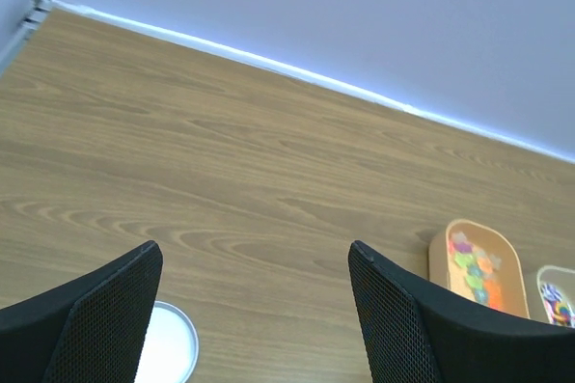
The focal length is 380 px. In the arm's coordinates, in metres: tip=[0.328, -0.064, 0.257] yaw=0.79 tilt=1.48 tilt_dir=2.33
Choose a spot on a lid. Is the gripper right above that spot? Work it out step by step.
Lid: pixel (168, 358)
Going straight down, the gripper lands at: (190, 368)
Offset right in the picture ≈ -0.020 m
Offset up in the picture ≈ 0.007 m
Picture right, in the arm's axes = (cos(yaw), sin(yaw)) = (cos(0.79), sin(0.79)) = (0.704, 0.710)
Picture up, in the arm's axes = (-sin(yaw), cos(yaw)) = (-0.710, 0.704)
Move = offset right × picture right + offset up × picture up = -0.020 × (0.704, 0.710) + 0.007 × (-0.710, 0.704) = (-0.019, -0.009) m
New position = tip + move = (0.328, -0.064) + (-0.019, -0.009) = (0.309, -0.073) m
Length of the move = √((-0.019)² + (-0.009)²) = 0.021 m
Lined up (within 0.02 m)? 0.021 ≥ 0.02, so no
